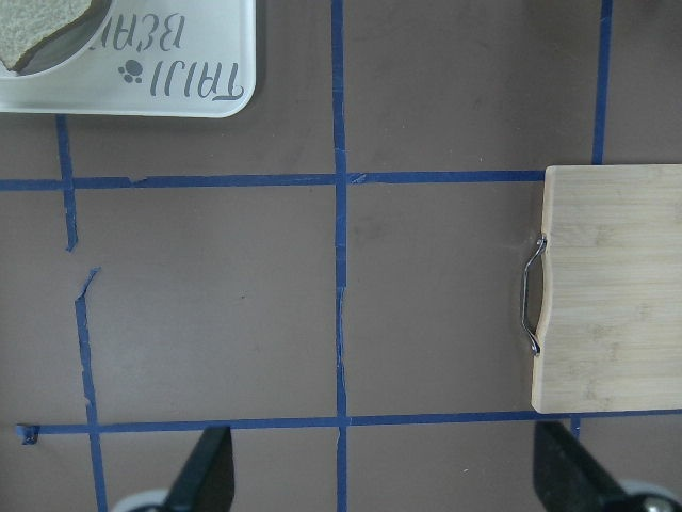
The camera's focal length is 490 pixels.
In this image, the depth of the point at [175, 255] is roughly 454 mm.
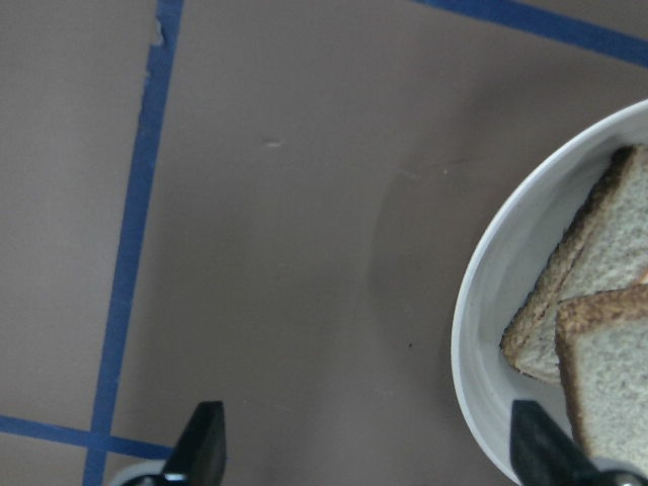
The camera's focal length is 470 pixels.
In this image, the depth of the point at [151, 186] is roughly 179 mm.
